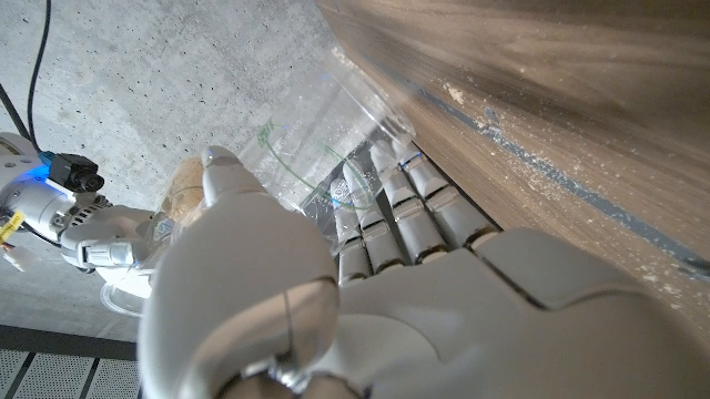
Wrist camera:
[request] Camera distance of pixel <365, 60>, in mm?
[reply] 542 millimeters.
[request] Depth reading at pixel <69, 167>, in mm?
[reply] 252 millimeters.
[request] Distance of pixel <606, 51> from the lens, in mm?
[reply] 112 millimeters.
[request] For pixel <102, 42> and pixel <642, 264>, how much farther from the camera is the first, in mm?
[reply] 400 millimeters.
[request] How far do you reckon pixel <69, 167> is from pixel <192, 63>, in mm?
[reply] 528 millimeters.
[request] Estimate the distance that separates pixel <365, 60> and pixel <642, 264>. [mm]
[reply] 523 millimeters.
[request] How much is the distance from pixel <102, 42> to pixel <411, 67>, in mm?
[reply] 733 millimeters.
[request] Am I right that pixel <192, 63> is closer to the camera than pixel <411, 67>, or not? True or false?
[reply] False.
